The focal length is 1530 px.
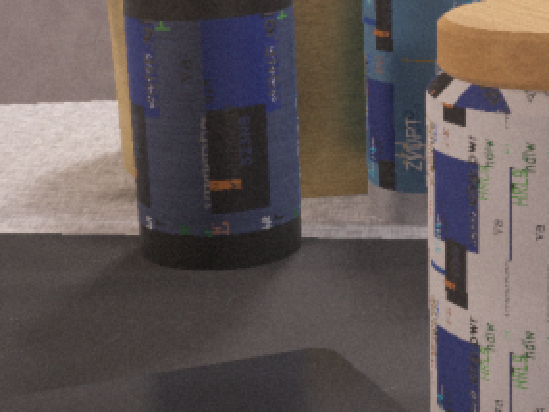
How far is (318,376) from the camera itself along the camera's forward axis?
1.595 ft

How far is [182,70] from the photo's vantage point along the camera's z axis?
23.79 inches

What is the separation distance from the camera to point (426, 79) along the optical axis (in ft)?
2.176

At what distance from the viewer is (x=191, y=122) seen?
0.609 meters

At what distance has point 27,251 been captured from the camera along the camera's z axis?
66.3 cm

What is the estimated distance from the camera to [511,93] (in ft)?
1.303

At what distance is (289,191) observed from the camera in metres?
0.635

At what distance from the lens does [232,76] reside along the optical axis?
1.984ft

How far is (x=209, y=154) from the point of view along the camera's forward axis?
0.612 metres
